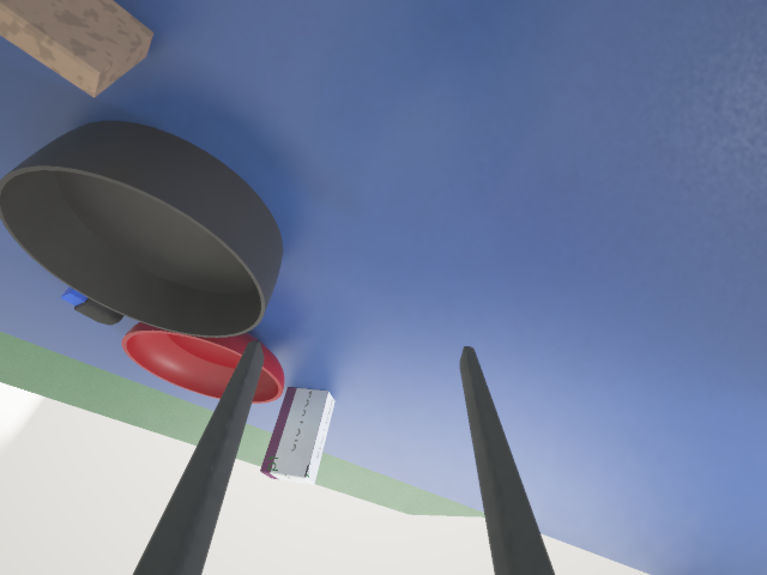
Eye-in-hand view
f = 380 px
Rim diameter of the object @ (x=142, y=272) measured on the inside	9 centimeters
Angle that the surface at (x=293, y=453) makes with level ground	90°
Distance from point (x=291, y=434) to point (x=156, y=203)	19 centimeters
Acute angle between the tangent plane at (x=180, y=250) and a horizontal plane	0°
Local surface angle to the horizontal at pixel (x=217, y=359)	2°
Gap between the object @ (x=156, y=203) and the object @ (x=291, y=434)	12 centimeters
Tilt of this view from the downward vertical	53°
